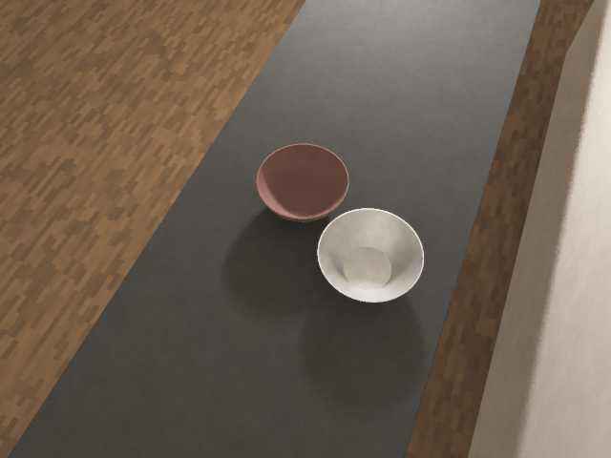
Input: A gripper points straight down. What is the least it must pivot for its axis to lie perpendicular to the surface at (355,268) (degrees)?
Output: 0°.
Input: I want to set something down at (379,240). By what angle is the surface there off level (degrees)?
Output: 47°.
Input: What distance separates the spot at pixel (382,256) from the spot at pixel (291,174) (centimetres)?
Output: 22.2 centimeters.
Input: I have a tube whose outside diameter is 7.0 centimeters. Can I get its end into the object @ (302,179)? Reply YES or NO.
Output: YES.
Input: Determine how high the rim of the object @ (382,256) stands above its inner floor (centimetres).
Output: 5.3 centimeters.
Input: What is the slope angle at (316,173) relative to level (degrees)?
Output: 49°.
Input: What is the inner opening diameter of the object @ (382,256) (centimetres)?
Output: 16.3 centimeters.
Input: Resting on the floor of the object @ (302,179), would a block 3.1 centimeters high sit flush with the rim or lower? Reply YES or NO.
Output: YES.
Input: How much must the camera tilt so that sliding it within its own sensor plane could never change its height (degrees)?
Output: 31°.
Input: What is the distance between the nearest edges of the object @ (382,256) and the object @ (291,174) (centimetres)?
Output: 1.2 centimeters.
